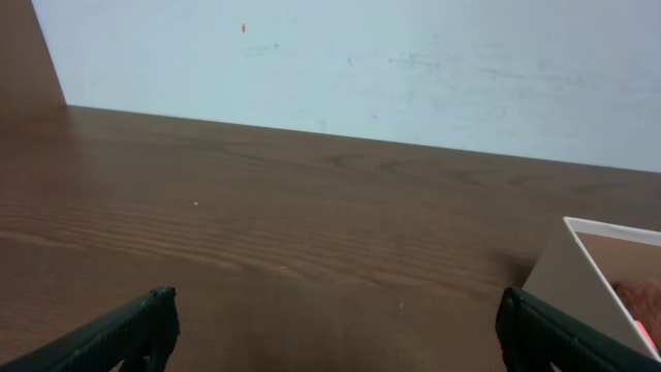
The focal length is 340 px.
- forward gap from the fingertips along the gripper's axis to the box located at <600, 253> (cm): 14.6
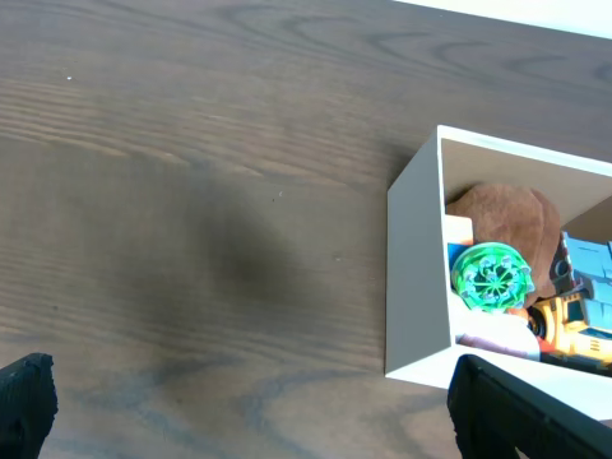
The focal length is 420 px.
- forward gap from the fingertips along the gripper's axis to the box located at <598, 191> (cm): 27.2
